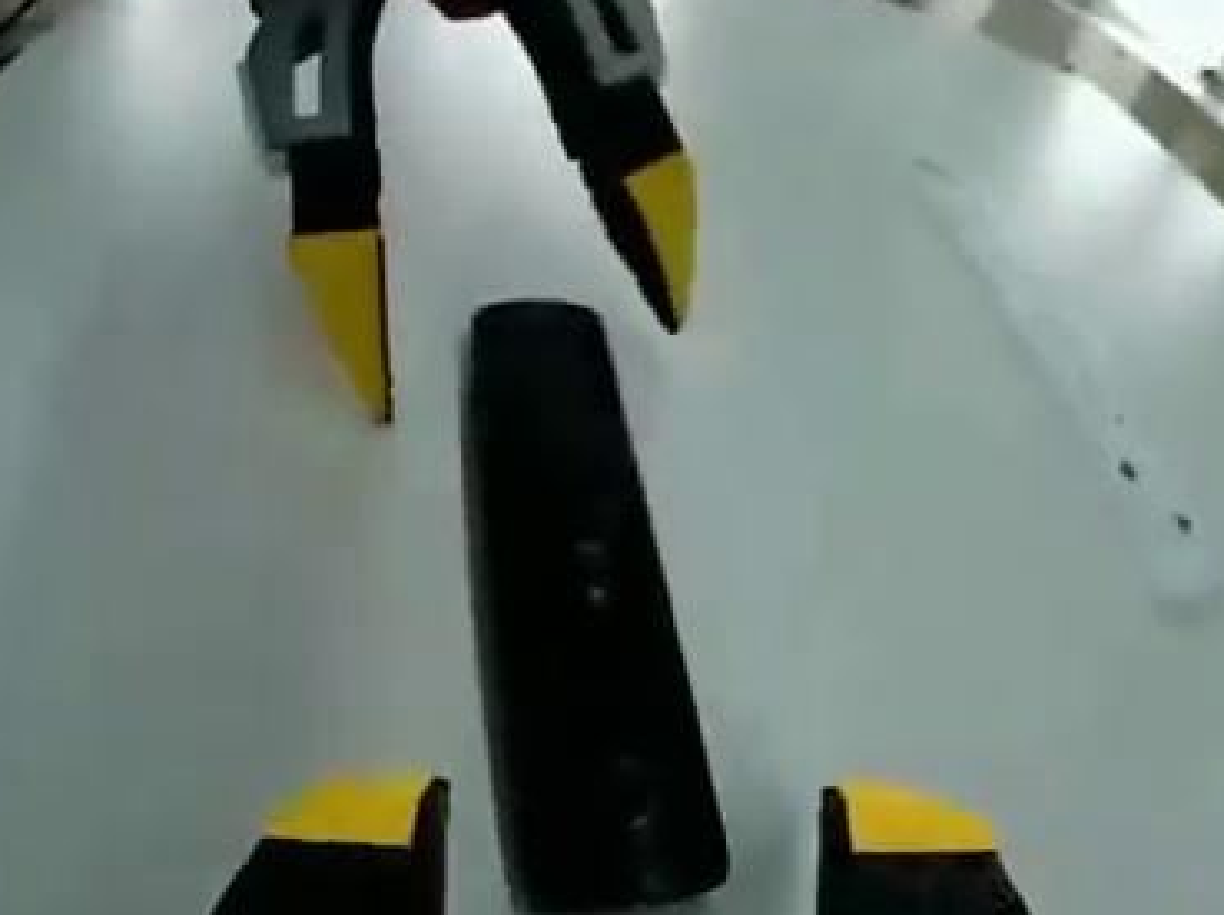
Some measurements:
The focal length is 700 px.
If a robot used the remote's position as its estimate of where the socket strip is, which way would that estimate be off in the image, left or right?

left

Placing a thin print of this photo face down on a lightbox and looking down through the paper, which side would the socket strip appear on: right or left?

left

